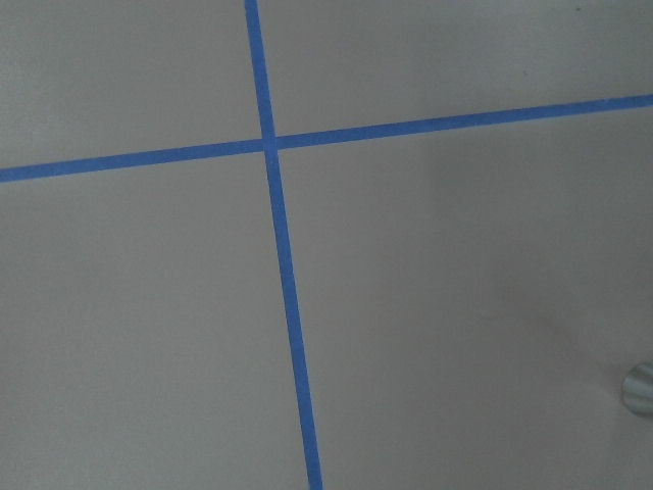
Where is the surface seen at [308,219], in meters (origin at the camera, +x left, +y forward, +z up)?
(0.014, 0.358, 0.021)

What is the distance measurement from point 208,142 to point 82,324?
0.531ft

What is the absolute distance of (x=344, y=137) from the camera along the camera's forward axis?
36.3cm

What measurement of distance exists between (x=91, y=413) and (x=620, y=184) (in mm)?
438

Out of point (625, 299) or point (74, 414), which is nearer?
point (74, 414)

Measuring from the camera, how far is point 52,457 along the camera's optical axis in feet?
1.113

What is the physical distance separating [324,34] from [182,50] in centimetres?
10.9

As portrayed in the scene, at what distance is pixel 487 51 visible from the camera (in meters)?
0.373

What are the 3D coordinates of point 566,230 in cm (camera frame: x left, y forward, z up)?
(-18.7, 37.0, 1.4)

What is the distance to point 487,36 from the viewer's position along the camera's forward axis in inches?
14.70

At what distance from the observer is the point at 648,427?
0.366m

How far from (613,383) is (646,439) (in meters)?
0.051

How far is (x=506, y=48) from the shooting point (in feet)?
1.227

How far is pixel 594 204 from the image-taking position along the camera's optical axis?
37.2 centimetres

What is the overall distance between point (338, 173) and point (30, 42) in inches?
9.85

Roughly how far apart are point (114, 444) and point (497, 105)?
384 mm

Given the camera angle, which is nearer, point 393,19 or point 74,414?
point 74,414

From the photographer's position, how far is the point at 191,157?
35.4 cm

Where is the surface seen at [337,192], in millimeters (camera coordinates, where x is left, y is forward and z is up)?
(-8, 361, 42)

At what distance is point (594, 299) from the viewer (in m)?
0.368
